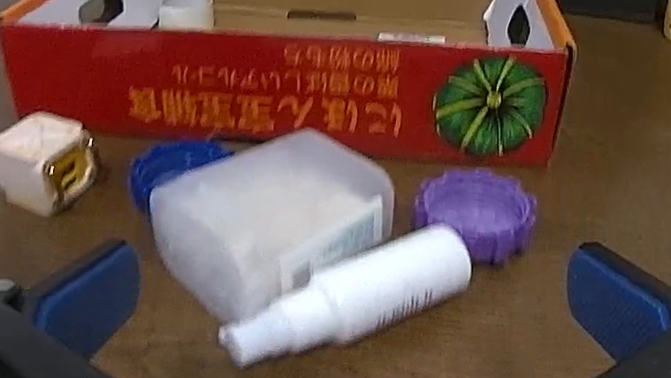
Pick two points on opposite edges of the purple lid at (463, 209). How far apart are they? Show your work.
Actual span ~ 5.3 cm
Edge pixels: (416, 195), (531, 231)
Span in the image = sqrt((531 - 416)**2 + (231 - 195)**2) = 121 px
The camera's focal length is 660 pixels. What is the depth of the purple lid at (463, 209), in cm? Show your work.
Depth = focal length * actual span / span in the image = 660 * 5.3 / 121 = 28.9 cm
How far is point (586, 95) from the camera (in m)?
0.442
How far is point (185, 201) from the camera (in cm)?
25.1
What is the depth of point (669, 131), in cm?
39.5
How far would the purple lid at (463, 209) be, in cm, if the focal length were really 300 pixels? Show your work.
Depth = focal length * actual span / span in the image = 300 * 5.3 / 121 = 13.1 cm
